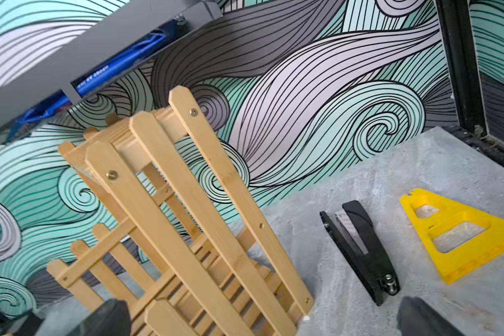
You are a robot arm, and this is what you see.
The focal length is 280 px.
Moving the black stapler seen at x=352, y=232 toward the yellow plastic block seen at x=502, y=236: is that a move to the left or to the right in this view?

right

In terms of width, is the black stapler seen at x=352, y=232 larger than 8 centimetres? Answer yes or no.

no

